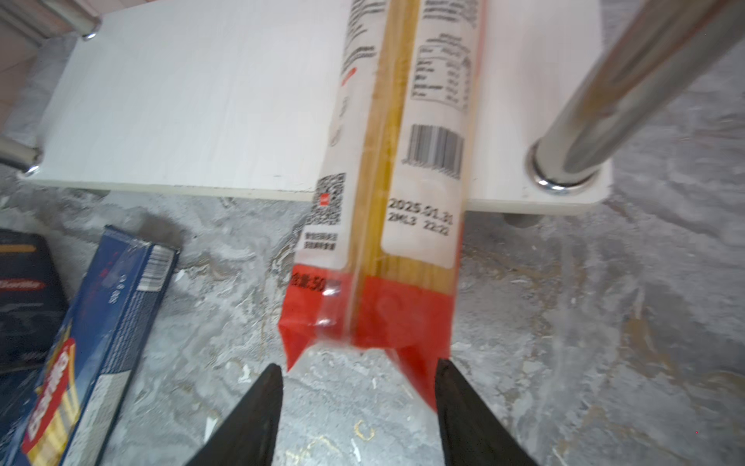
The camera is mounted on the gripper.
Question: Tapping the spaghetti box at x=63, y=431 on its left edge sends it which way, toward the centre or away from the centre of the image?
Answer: Toward the centre.

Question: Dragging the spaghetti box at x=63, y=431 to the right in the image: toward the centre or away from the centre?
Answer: Toward the centre.

